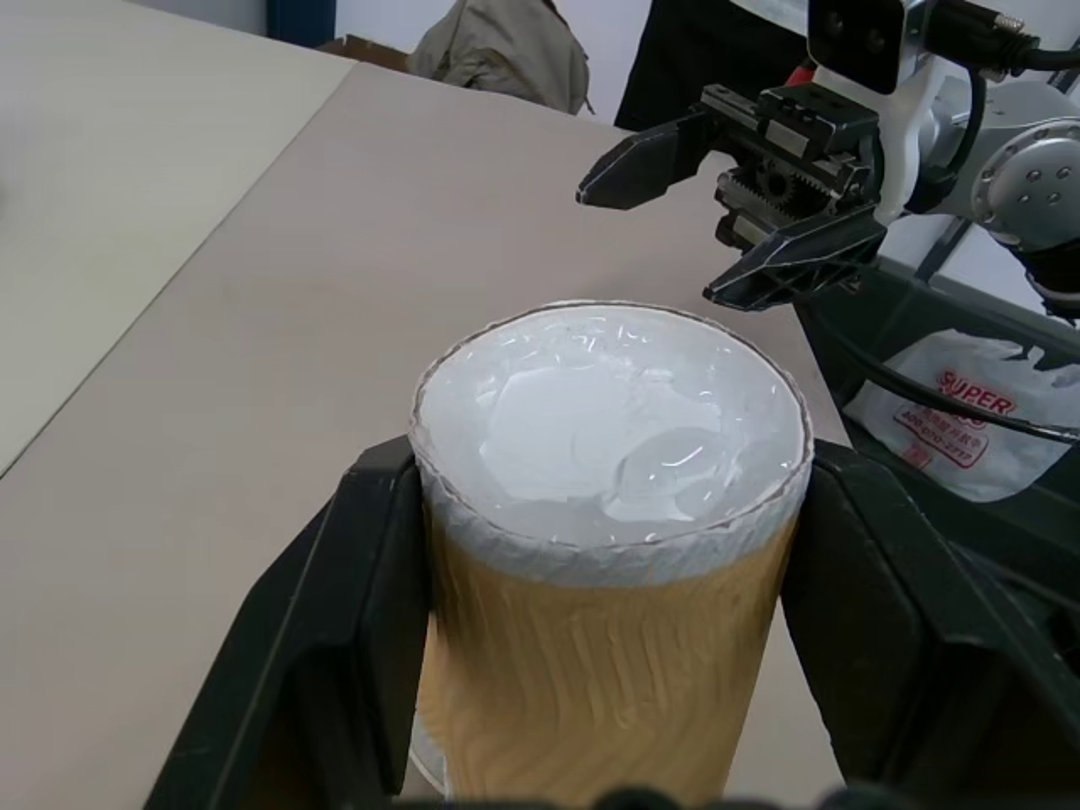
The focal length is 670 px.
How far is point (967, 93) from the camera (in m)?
0.278
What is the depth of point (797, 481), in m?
0.076
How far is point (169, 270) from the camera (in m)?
0.348
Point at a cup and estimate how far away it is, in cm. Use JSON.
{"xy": [613, 451], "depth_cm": 8.1}
